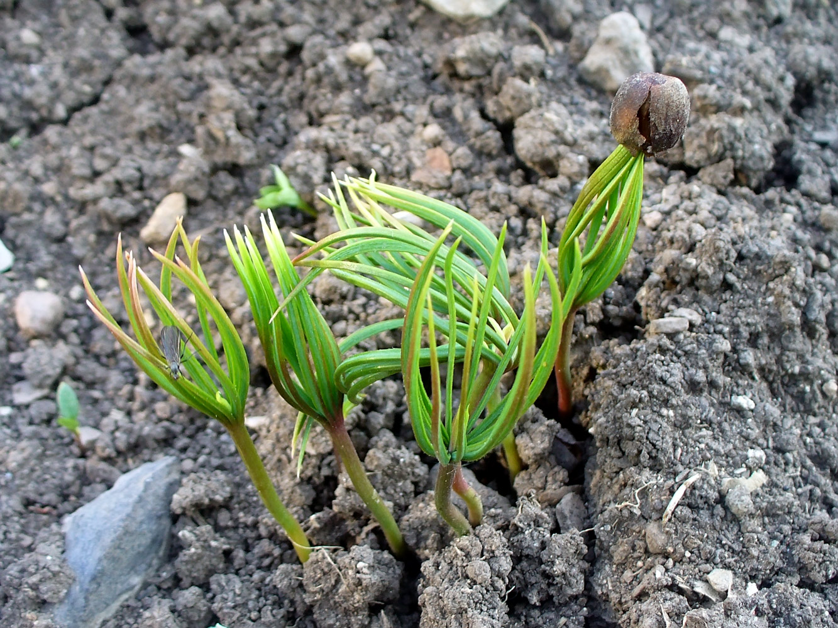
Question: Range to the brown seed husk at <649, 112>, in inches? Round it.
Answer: 7 inches

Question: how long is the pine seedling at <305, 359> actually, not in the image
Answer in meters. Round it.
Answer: 0.05 meters

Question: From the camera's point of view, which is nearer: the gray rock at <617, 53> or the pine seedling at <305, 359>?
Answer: the pine seedling

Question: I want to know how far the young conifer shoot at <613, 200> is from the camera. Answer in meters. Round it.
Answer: 0.19 meters

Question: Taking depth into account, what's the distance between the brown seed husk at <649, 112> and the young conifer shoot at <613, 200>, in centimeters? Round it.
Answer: 2 centimeters

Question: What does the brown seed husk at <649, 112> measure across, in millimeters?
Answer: 12 millimeters

